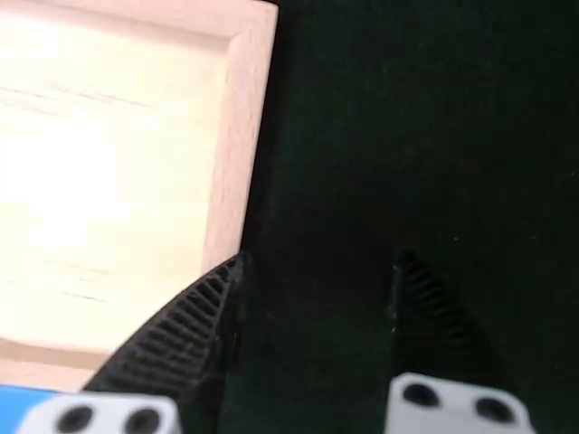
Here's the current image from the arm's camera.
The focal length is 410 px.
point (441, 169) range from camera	12.2 cm
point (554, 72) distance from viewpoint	11.4 cm
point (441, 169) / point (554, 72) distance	3.9 cm
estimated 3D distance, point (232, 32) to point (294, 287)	7.6 cm
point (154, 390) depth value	8.0 cm
